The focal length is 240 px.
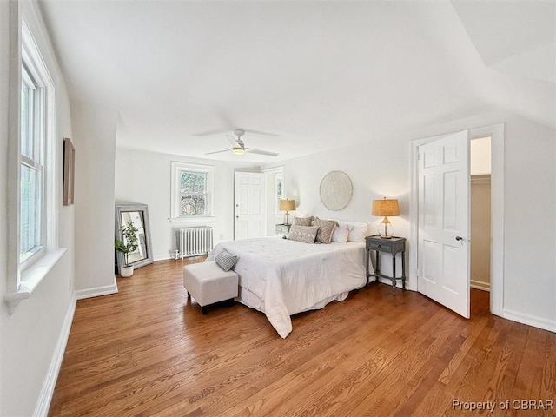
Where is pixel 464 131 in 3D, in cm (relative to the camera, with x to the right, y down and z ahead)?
(201, -83, 263)

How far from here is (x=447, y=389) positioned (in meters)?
1.66

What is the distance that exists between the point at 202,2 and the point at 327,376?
2522 mm

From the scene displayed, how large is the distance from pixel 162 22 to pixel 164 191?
436cm

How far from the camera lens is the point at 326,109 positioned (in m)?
2.79

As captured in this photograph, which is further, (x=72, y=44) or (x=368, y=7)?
(x=72, y=44)

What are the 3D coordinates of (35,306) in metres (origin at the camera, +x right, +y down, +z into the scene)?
(-1.37, 0.55, 1.38)

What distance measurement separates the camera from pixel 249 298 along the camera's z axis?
2.86 m

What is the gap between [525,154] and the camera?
257cm

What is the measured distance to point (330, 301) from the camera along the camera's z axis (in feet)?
10.2

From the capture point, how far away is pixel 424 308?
2.90m

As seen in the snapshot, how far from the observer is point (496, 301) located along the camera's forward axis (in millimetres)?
2740

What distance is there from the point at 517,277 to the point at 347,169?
266 cm

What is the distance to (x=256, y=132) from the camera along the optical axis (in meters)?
3.68

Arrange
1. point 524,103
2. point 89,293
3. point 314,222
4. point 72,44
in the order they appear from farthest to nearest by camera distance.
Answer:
1. point 314,222
2. point 89,293
3. point 524,103
4. point 72,44

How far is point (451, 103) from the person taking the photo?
8.47 feet

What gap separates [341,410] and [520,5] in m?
2.30

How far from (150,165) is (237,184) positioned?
1976mm

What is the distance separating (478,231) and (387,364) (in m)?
2.91

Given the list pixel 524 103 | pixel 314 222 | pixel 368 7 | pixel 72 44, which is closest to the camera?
pixel 368 7

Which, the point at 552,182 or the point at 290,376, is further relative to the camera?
the point at 552,182

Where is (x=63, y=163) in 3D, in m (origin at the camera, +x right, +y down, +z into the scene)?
(-2.01, -0.42, 2.29)

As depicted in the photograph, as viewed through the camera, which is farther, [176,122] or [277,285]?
[176,122]
